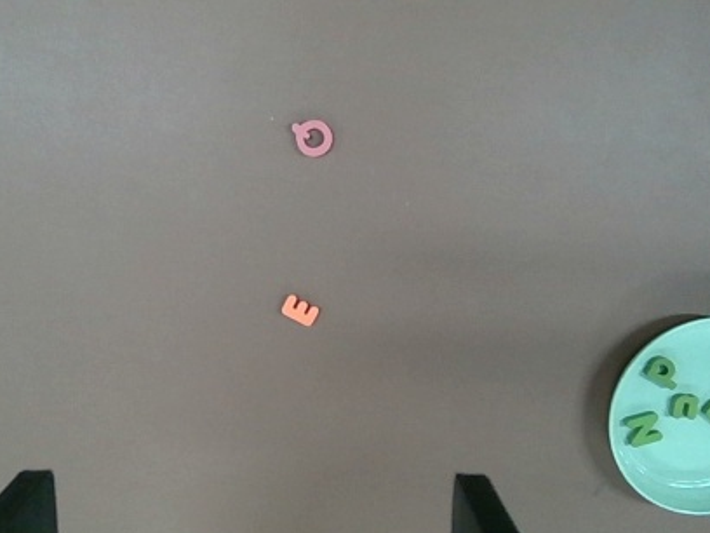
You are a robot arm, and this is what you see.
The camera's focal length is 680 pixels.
The surface at (108, 272) lies at roughly 61.7 cm from the camera.
The Euclidean distance from the surface at (601, 450) to the surface at (639, 338) measures 11.9 cm.
The z-distance from the camera to the surface at (465, 319) is 66.2 cm.
The surface at (477, 347) sits 66.8 cm from the camera.
The surface at (578, 530) lies at roughly 71.3 cm from the camera.
